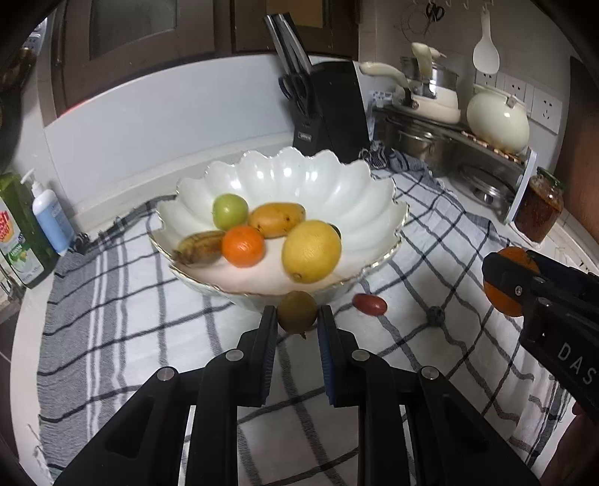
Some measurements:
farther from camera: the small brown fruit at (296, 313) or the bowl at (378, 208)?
bowl
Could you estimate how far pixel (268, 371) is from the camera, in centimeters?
7.6
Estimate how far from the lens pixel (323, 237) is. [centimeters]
20.5
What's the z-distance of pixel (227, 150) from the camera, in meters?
0.426
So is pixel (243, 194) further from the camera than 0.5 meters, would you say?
No.
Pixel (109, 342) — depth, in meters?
0.176
